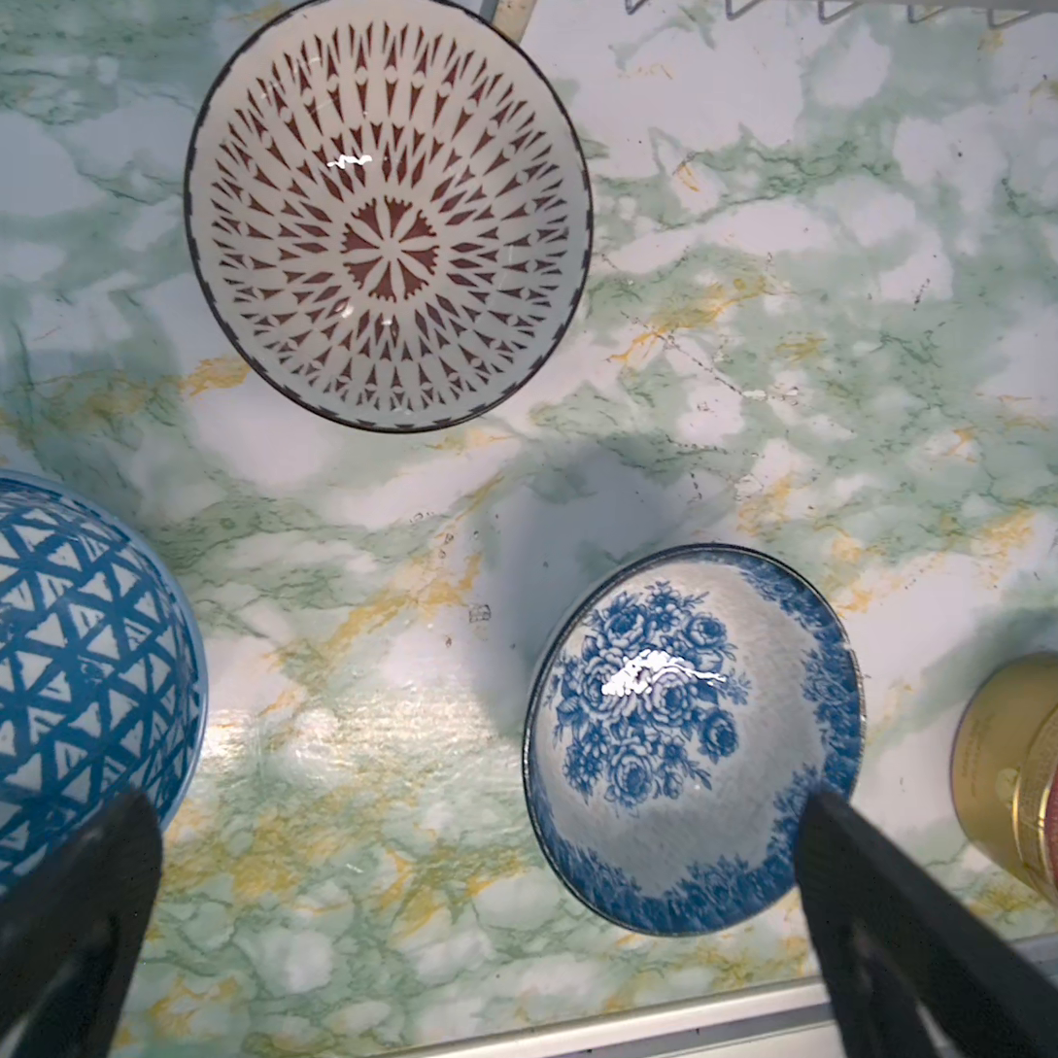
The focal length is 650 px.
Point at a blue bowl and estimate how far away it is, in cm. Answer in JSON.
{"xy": [696, 701], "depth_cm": 25.9}
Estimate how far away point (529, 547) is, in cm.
25.7
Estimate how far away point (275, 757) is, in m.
0.242
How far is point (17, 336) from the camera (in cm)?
22.0
